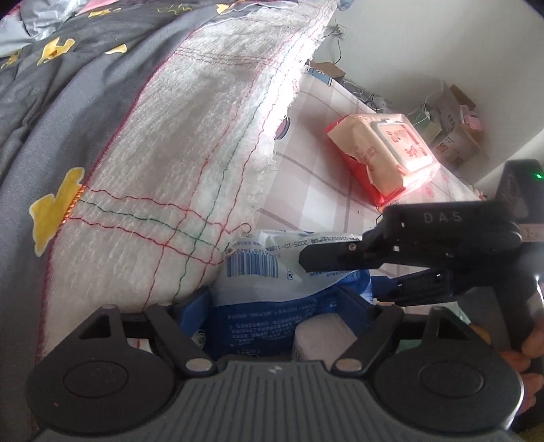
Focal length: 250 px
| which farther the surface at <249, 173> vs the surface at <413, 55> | the surface at <413, 55> |
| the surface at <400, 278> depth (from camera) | 7.6 inches |
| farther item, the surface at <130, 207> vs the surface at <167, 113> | the surface at <167, 113> |
